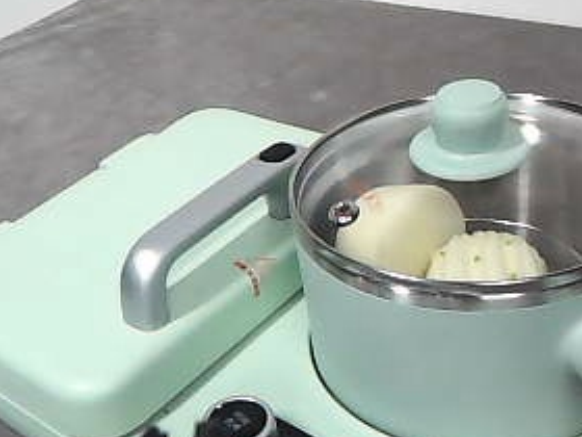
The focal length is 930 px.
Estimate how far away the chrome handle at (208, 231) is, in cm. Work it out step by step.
Real span: about 12.6 cm
Endpoints: (123, 307), (301, 150)
Span in pixels = sqrt((301 - 123)^2 + (307 - 150)^2) = 237 px
Depth = focal length * real span / span in pixels = 930 * 12.6 / 237 = 49.4 cm
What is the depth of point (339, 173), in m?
0.445
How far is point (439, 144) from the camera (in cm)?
38.8
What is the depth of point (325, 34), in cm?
92.1
